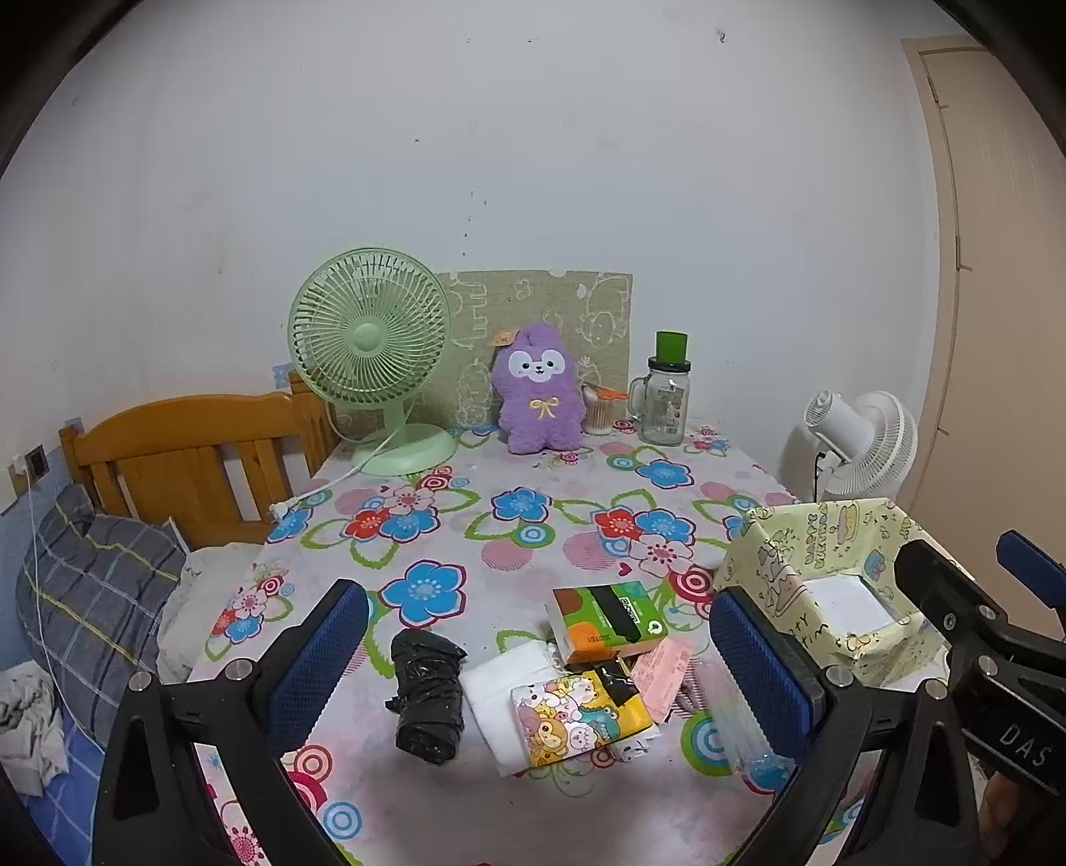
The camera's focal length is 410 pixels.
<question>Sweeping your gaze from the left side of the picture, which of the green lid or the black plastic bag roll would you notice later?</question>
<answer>The green lid</answer>
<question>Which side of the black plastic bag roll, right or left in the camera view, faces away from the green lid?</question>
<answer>Left</answer>
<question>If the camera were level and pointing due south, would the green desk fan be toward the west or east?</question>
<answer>East</answer>
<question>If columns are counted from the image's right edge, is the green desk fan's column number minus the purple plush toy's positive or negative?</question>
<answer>Positive</answer>
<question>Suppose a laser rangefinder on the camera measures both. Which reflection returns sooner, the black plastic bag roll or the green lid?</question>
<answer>The black plastic bag roll</answer>
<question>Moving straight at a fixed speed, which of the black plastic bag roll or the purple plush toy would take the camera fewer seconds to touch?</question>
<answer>The black plastic bag roll</answer>
